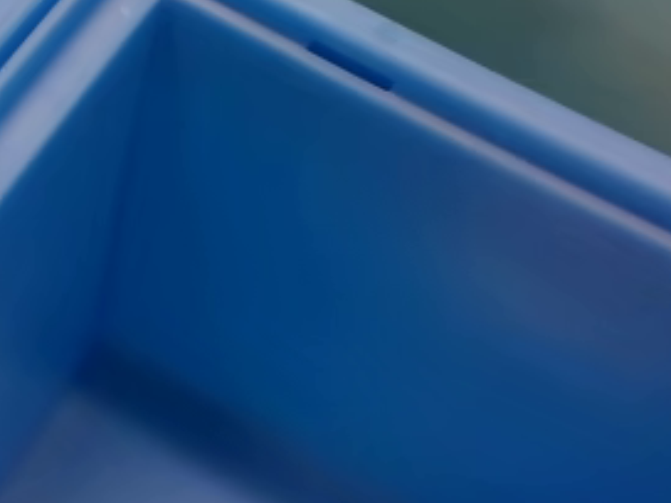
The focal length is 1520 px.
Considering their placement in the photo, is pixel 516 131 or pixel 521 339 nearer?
pixel 516 131

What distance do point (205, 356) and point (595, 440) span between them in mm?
87

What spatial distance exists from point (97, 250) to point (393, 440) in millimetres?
71

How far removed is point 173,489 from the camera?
1.097ft

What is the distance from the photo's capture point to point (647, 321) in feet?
0.850

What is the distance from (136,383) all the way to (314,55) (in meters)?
0.117

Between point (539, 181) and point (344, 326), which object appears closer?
point (539, 181)

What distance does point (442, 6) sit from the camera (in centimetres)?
46.0

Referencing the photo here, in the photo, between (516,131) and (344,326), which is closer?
(516,131)

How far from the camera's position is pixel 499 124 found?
0.245 metres

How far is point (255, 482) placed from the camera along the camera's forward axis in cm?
33.9

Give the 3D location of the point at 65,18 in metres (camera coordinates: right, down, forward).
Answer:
(-0.044, -0.038, 0.245)

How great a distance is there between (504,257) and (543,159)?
25 mm

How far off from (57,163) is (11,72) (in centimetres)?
2.1

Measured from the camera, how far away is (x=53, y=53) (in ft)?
0.803

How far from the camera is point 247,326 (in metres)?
0.315

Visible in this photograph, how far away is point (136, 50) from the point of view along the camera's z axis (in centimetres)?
26.2

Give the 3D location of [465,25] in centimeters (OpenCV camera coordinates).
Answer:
(3.9, -6.8, 46.3)

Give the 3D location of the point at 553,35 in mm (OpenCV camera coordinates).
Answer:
(64, -64, 454)

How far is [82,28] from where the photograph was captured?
0.249 meters

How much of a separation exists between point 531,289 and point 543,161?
0.097 ft
